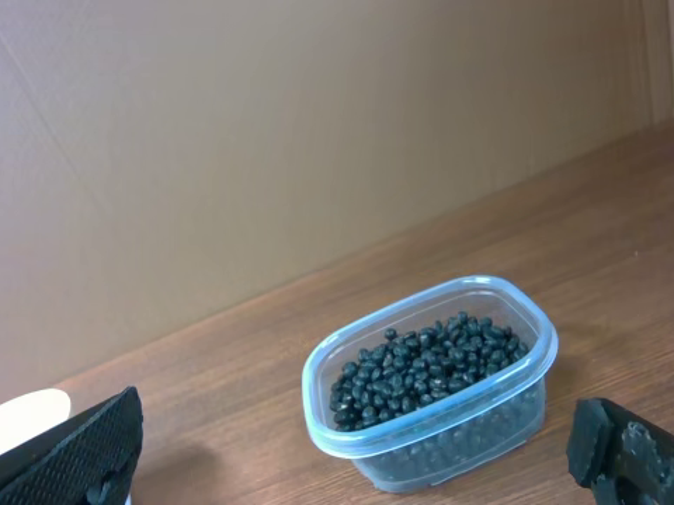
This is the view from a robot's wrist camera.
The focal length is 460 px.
Question: Does the surface at 354,436 appear closer to the camera than the surface at 117,234 in this picture? (Y/N)
Answer: Y

Question: Distance of the surface at 122,82 relative to the surface at 128,431?
Answer: 54 cm

Question: depth from camera for the surface at 77,376
Answer: 65 cm

Question: So how far away from us is the surface at 122,82 in this picture?
Answer: 53 cm

Question: Roughly how far is the surface at 136,376 from the surface at 117,234 in the actual scene?
Answer: 18 cm

